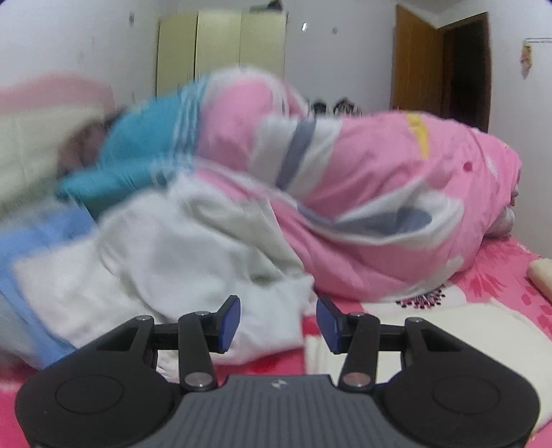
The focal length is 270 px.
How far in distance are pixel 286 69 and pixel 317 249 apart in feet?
7.78

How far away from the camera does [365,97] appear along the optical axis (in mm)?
2292

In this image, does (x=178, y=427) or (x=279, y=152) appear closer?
(x=178, y=427)

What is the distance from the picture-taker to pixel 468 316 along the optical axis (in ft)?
1.18

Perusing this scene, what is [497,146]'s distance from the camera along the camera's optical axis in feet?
2.30

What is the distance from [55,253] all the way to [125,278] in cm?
13.5

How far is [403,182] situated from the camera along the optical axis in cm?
44.1

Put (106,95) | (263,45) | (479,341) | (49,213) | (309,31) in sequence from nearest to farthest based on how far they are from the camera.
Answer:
(479,341), (49,213), (106,95), (263,45), (309,31)

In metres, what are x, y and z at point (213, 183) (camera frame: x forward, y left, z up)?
(0.433, 0.103, 0.068)

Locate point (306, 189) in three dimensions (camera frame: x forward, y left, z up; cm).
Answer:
(46.8, -5.4, 6.0)

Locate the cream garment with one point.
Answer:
(465, 338)

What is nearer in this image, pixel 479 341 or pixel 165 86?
pixel 479 341

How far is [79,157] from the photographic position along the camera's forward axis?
2.714 ft

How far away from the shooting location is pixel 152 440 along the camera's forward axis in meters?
0.04

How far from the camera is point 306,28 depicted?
2067 mm

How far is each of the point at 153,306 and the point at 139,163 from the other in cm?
28.6

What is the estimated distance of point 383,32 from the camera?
6.525 feet

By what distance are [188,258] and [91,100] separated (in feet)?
4.37

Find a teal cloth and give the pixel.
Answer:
(143, 144)
